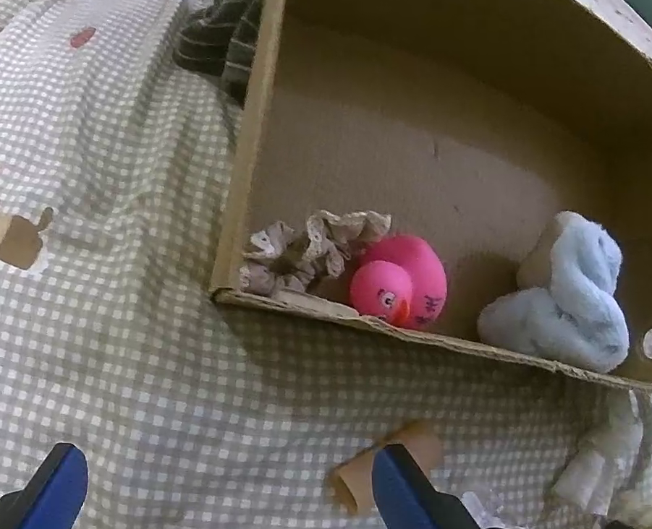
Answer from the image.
**Is the gap between the camera and the frilled scrunchie at column 310, row 251 smaller than 300 millimetres?**
yes

**distance the blue plush at column 567, row 298 and the pink duck at column 401, row 285
I need it in mm. Say it as you would aloud.**
seventy-seven millimetres

**Verify: the spot at column 266, row 212 has smaller depth from the camera than the blue plush at column 567, row 298.**
no

**Please verify whether the lens is less than 100 millimetres from the pink duck at column 401, row 285.**
no

**Give the depth of the spot at column 360, row 164 relative to the camera. I need it in mm. Say it as you would aloud.**
two hundred forty-one millimetres

**What distance is the spot at column 471, row 107 from the camera at? I need it in mm. Say it as you would aloud.**
two hundred seventy millimetres

